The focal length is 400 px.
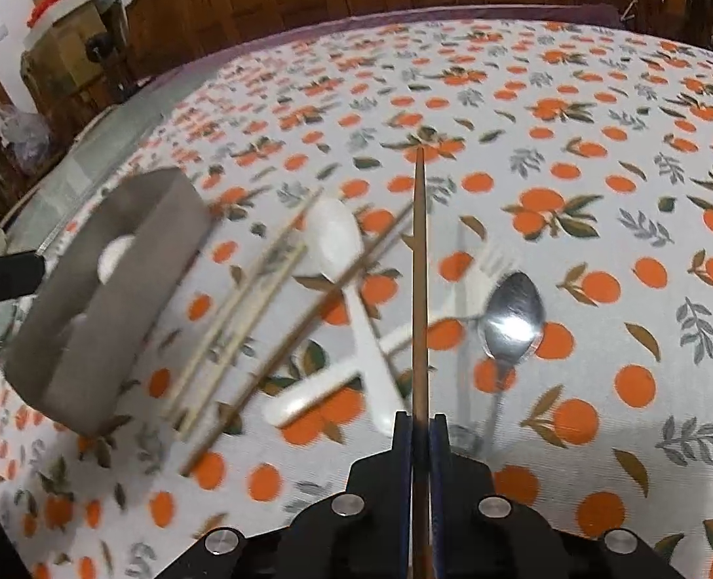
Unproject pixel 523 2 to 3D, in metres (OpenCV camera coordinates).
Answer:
(0.419, -0.824, 0.852)

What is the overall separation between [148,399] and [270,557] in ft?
0.651

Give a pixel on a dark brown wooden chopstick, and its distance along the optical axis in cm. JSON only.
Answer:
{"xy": [421, 292], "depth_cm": 14.9}

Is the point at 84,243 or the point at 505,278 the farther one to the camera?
the point at 84,243

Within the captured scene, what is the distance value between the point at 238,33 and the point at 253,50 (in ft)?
0.958

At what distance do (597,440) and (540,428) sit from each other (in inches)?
1.04

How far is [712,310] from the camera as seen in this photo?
150 mm

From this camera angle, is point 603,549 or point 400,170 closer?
point 603,549

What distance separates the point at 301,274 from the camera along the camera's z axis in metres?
0.249

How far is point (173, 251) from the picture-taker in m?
0.279

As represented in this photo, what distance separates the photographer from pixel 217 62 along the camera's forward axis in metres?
1.244

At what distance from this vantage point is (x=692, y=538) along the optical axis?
0.096 metres

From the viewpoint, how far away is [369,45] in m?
0.507

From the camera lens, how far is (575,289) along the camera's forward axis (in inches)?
7.28

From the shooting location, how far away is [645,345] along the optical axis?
0.506ft

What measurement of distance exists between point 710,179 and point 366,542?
0.315m

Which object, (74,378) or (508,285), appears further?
(74,378)

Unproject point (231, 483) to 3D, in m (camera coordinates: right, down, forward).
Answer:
(-0.066, 0.094, 0.178)
